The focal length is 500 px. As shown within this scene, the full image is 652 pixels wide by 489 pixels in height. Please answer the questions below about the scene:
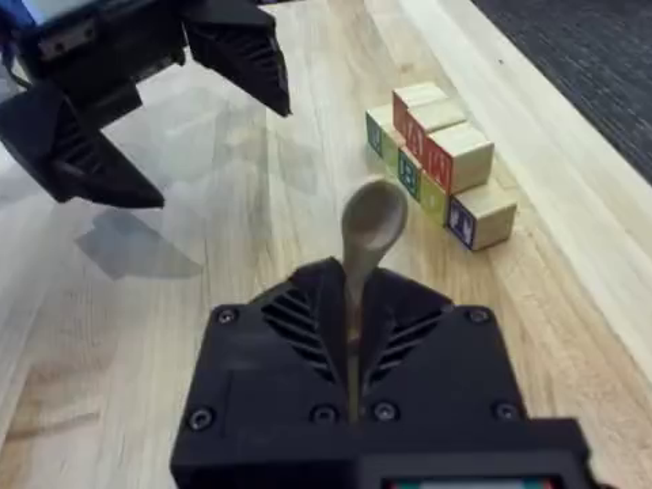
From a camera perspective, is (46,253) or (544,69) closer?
(46,253)

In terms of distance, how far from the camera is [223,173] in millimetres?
403

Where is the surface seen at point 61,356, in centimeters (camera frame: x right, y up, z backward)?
(-15.0, -6.4, -29.0)

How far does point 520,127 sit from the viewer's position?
1.346 ft

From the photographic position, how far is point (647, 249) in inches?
11.82

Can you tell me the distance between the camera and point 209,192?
0.387 m

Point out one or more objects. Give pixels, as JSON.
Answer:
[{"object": "spoon", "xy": [366, 251]}]

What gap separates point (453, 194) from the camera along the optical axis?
0.308m

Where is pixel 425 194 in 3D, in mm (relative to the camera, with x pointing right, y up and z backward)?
(68, 34, -337)

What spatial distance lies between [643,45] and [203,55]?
2.771m

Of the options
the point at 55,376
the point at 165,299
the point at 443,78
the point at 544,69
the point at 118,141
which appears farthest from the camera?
the point at 544,69

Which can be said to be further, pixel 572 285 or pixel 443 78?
pixel 443 78

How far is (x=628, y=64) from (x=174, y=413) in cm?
267.9

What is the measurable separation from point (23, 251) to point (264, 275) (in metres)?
0.177

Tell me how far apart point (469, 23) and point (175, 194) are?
408 mm

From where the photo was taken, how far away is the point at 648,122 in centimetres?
191.7

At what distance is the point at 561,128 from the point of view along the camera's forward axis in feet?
1.320

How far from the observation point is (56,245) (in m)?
0.360
